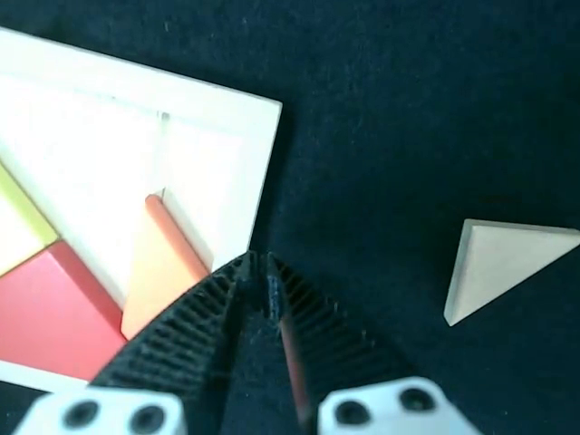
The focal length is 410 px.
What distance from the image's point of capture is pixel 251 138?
124mm

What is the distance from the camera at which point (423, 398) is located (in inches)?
3.08

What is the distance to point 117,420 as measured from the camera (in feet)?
0.234

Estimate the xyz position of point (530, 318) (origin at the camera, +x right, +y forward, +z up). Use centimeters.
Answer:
(8.5, 14.2, -3.7)

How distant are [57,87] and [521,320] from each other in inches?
6.62

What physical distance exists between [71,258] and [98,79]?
0.195 feet

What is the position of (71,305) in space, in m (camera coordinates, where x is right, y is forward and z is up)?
(-0.072, 0.139, -0.032)

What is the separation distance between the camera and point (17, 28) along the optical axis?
0.120m

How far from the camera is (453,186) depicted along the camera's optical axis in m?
0.129

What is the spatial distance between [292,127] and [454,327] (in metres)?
0.089

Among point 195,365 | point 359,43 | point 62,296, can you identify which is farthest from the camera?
point 62,296

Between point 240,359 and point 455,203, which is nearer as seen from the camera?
point 455,203

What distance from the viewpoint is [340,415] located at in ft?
0.248

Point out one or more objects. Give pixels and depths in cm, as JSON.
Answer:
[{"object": "pale triangle", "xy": [503, 263], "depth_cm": 12.8}]

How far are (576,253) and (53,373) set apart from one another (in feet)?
0.608

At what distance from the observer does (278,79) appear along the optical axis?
0.397 feet

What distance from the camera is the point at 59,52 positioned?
0.119 metres

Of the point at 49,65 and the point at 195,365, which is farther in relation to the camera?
the point at 49,65
